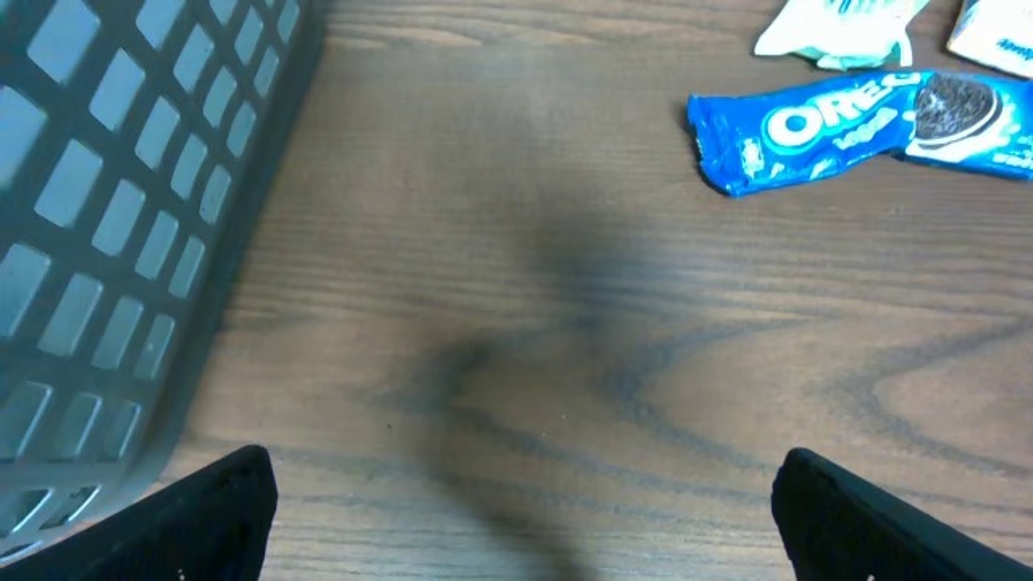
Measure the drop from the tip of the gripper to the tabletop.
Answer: ~152 mm
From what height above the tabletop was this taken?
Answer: ~253 mm
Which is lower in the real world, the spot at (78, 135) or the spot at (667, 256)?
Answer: the spot at (667, 256)
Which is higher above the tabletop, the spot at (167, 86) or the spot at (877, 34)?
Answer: the spot at (167, 86)
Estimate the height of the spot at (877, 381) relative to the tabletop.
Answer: ~0 mm
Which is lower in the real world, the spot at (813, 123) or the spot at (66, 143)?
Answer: the spot at (813, 123)
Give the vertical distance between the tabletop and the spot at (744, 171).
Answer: ~18 mm
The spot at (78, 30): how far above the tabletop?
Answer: ~140 mm
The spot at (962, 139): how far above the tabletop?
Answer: ~23 mm
